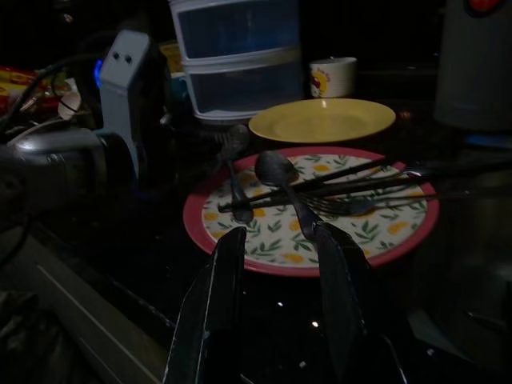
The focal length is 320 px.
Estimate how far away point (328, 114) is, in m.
0.530
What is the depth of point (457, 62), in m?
0.380
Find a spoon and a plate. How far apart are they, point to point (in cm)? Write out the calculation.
Spoon: at (274, 170), depth ≈ 33.1 cm
Plate: at (321, 120), depth ≈ 51.2 cm
Difference across the image ≈ 12.2 cm
Depth difference = 51.2 - 33.1 = 18.1 cm
Distance = √(difference across the image² + depth difference²) = √(12.2² + 18.1²) = 21.8 cm
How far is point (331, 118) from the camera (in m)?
0.511
